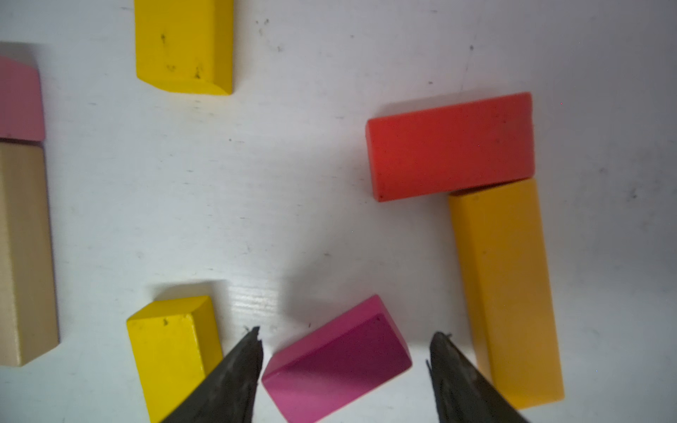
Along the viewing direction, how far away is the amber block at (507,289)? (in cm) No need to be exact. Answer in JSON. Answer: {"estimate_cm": 10}
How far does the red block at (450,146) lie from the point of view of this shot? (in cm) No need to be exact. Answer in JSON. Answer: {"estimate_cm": 9}
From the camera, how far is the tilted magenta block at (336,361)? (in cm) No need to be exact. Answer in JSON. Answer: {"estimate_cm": 10}
